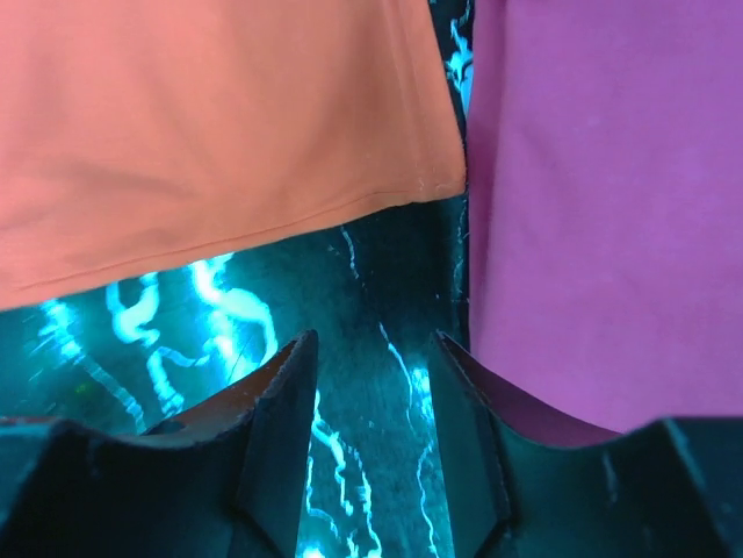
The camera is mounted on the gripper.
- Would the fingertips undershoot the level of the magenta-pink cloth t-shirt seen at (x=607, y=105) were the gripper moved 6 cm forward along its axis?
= Nope
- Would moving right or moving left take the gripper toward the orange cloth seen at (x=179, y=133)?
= left
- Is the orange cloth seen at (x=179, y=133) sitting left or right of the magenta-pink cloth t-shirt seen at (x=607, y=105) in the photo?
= left
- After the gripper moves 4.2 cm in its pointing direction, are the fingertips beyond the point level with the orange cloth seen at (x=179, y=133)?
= Nope
